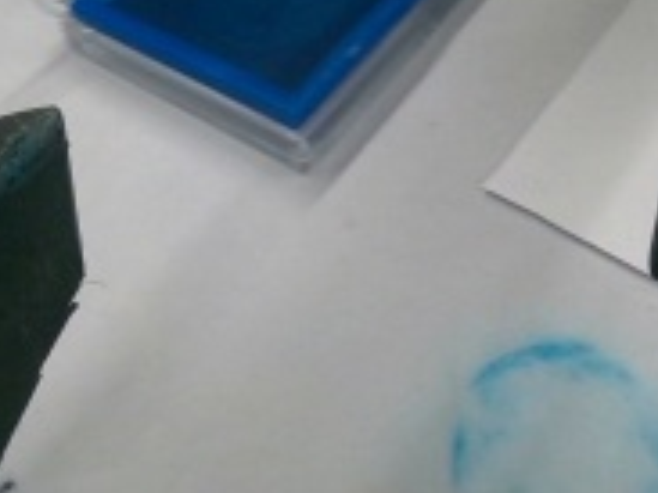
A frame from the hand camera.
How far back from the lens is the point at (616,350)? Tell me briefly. I'd estimate 0.156 m.
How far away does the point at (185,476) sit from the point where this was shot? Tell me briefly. I'd estimate 0.154 m.
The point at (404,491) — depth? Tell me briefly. Roughly 0.147 m from the viewpoint.
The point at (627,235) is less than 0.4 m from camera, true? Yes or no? yes
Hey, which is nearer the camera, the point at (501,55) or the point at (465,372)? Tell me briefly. The point at (465,372) is the nearer one.
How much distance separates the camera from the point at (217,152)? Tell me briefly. Close to 0.196 m.
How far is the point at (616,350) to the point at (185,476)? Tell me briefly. It's about 0.089 m.
